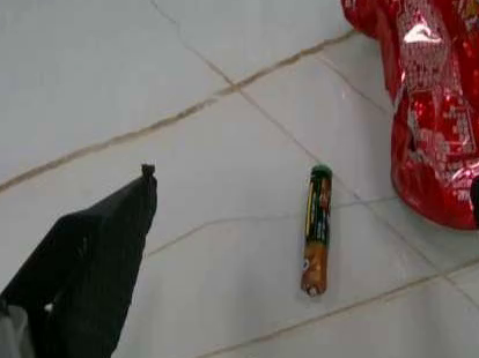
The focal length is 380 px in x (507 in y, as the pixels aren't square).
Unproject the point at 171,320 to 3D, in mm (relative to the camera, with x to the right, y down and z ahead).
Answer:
(-25, 40, 144)

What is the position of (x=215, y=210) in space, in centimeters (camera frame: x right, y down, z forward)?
(-1.0, 1.0, 16.4)

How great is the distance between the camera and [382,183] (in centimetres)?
15.2

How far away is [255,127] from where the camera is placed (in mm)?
183

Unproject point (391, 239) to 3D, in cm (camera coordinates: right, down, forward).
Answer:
(5.9, 1.7, 13.9)

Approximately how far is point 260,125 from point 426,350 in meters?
0.10

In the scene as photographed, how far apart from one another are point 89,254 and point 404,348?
3.89 inches

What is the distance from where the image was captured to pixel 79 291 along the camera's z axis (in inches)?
3.18

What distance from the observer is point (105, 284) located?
91 millimetres

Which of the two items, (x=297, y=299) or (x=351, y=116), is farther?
(x=351, y=116)

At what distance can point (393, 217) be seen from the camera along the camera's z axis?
0.471 feet

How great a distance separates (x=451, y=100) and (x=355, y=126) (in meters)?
0.05

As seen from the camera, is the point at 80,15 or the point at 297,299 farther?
the point at 80,15

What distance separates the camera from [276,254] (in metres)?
0.15

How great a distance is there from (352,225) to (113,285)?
9.2cm

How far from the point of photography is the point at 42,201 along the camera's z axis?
189 millimetres

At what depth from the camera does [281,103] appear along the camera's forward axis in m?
0.19

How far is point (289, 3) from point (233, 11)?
0.117 ft

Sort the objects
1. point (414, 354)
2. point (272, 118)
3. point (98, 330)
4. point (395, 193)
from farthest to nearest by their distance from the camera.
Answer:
point (272, 118) > point (395, 193) > point (414, 354) > point (98, 330)

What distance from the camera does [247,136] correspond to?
182 mm

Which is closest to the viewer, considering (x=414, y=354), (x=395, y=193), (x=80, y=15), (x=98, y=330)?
(x=98, y=330)

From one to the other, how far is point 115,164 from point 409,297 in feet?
0.46

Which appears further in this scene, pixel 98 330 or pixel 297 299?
pixel 297 299
